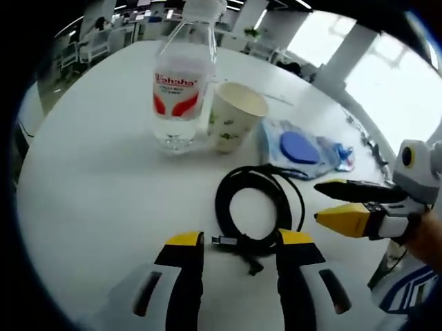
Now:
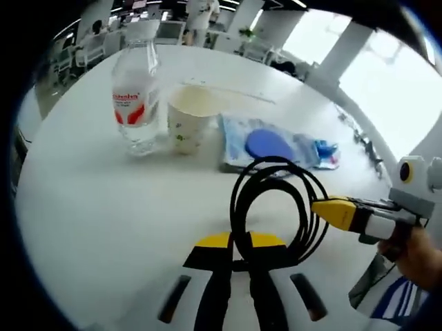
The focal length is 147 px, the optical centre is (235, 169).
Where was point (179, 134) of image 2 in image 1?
[226, 132]
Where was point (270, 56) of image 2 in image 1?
[275, 56]
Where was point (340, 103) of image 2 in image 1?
[346, 106]
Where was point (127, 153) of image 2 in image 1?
[158, 151]
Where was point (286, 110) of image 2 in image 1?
[305, 113]
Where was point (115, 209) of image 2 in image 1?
[150, 216]
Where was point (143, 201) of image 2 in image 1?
[186, 205]
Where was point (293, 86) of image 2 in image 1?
[302, 87]
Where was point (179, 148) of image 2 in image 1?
[220, 147]
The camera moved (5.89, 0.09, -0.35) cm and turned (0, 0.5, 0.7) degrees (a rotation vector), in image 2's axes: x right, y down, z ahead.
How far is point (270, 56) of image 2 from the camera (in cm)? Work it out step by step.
In image 1: (275, 56)
Lens distortion: too large to triangulate
Estimated depth ≈ 224.5 cm
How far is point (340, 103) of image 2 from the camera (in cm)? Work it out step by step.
In image 1: (346, 106)
Lens distortion: too large to triangulate
Estimated depth ≈ 179.7 cm
